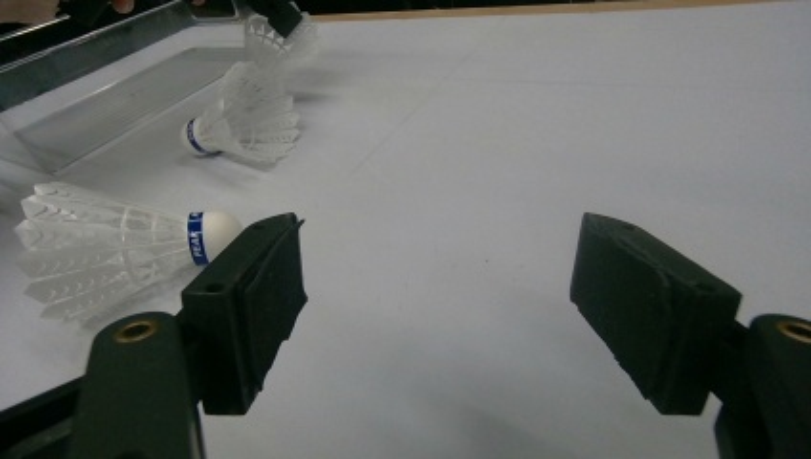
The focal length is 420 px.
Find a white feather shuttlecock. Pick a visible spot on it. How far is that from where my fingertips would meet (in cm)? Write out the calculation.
Where the fingertips would meet: at (437, 253), depth ≈ 11.2 cm
White feather shuttlecock: at (272, 50), depth ≈ 31.1 cm
Ahead = object depth - fingertip depth = 31.1 - 11.2 = 19.9 cm
Right of the fingertips ≈ -10.8 cm
Down from the fingertips ≈ -14.1 cm
Distance = √(ahead² + right² + down²) = √(19.9² + (-10.8)² + (-14.1)²) = 26.7 cm
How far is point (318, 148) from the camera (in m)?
0.273
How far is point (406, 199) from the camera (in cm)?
21.6
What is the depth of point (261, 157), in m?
0.272
